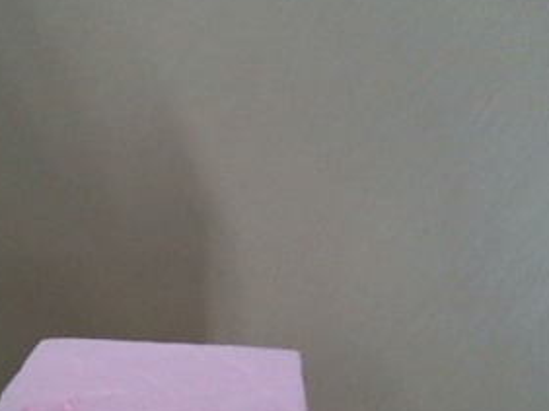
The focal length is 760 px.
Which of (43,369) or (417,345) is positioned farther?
(417,345)

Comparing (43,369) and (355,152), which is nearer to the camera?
(43,369)

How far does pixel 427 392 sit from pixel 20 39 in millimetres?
155

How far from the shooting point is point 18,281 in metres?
0.219

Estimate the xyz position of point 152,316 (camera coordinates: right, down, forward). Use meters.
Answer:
(-0.037, 0.033, 0.222)

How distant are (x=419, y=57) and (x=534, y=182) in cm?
4.7

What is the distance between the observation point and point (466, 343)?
22.4 cm

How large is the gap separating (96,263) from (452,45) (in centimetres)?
11.5

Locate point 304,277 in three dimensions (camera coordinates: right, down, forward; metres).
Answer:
(0.008, 0.021, 0.220)

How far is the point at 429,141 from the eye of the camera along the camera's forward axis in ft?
0.704

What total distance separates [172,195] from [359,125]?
0.182 feet

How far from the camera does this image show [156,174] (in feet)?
0.705

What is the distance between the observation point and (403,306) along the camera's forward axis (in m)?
0.222

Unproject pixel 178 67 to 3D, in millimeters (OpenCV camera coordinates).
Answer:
(-27, -37, 211)

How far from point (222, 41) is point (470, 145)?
73mm

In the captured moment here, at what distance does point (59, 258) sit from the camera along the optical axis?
0.218 m

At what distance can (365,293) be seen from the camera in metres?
0.221

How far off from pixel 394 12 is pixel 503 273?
0.257 ft

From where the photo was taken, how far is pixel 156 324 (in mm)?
222

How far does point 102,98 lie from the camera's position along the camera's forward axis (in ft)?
0.694

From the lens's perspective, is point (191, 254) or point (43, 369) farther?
point (191, 254)
